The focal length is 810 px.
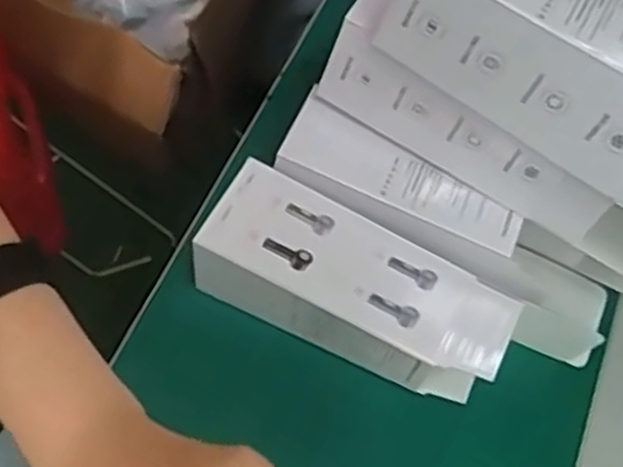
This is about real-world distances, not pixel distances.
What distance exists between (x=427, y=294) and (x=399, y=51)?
14.5cm

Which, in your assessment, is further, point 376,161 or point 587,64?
point 376,161

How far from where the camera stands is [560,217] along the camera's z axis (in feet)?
1.700

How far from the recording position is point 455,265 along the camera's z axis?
20.16 inches

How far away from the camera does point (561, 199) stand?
0.508 meters

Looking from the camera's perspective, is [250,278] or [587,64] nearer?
[587,64]

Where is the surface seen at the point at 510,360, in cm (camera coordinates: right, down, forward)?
(13.8, 8.8, 57.1)

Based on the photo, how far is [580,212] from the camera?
0.507m

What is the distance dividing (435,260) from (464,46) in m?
0.134

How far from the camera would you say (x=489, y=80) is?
0.452 m

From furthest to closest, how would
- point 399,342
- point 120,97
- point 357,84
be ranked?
point 120,97 → point 357,84 → point 399,342

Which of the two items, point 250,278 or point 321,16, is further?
point 321,16

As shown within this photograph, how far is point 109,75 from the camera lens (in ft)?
4.008

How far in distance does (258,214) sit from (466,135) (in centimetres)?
13.8

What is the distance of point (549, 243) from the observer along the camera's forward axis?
1.931 feet

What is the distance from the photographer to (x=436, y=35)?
1.464 feet

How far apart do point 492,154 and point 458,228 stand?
52 millimetres

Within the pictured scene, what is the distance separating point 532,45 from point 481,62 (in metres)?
0.031

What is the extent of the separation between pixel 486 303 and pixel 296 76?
0.785ft

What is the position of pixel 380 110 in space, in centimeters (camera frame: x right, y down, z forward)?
(4.5, -7.9, 52.4)

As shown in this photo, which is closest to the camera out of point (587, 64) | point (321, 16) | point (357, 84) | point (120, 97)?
point (587, 64)

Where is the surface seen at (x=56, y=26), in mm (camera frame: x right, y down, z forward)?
(-381, -310, 1194)

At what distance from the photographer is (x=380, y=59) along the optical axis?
1.628 ft
